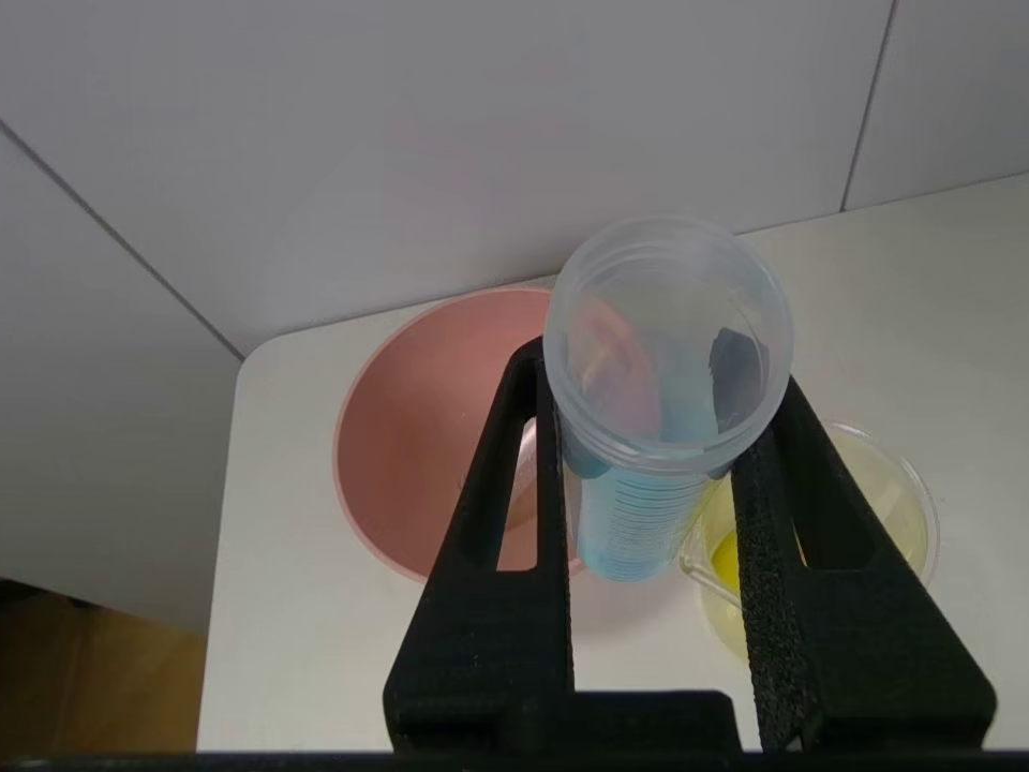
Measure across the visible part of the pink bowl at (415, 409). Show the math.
Physical span ≈ 12.9 cm
Opposite edges: (362, 540), (477, 293)
Apparent span = √((477 - 362)² + (540 - 293)²) = 272 px
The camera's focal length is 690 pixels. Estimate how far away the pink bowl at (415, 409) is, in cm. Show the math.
Distance = focal length · physical span / apparent span = 690 · 12.9 / 272 = 32.7 cm
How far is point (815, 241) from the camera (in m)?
0.426
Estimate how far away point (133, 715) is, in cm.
111.6
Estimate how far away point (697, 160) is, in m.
0.378
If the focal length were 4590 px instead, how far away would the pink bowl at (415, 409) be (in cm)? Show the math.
Distance = focal length · physical span / apparent span = 4590 · 12.9 / 272 = 217.7 cm
